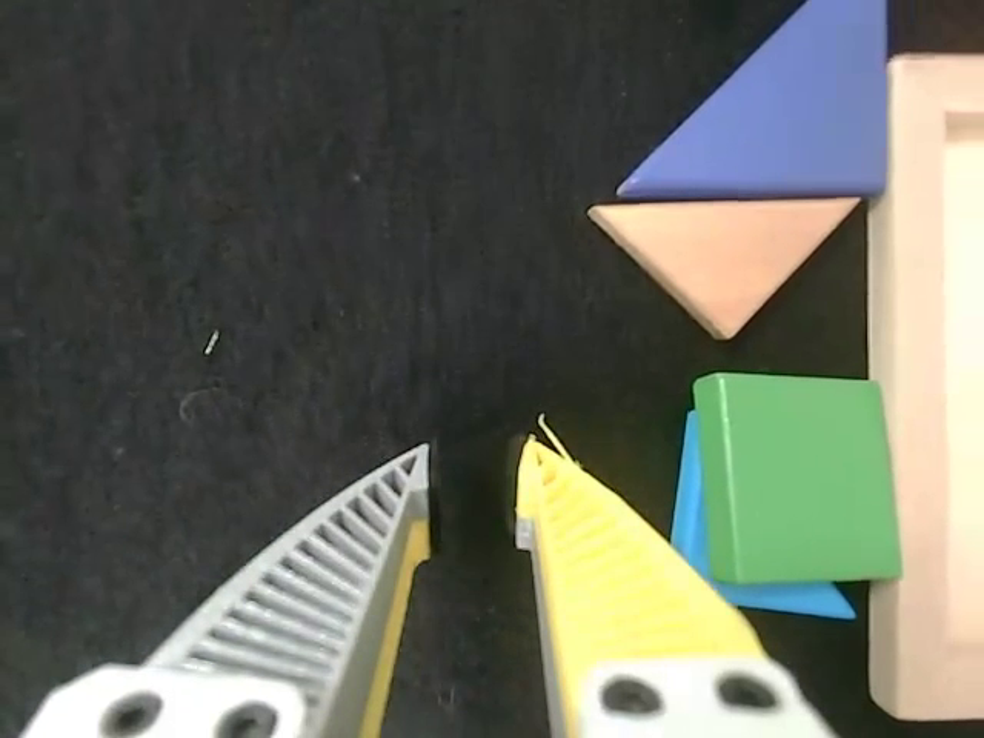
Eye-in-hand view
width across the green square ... 3.4 centimeters
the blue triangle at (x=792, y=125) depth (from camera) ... 12.7 centimeters
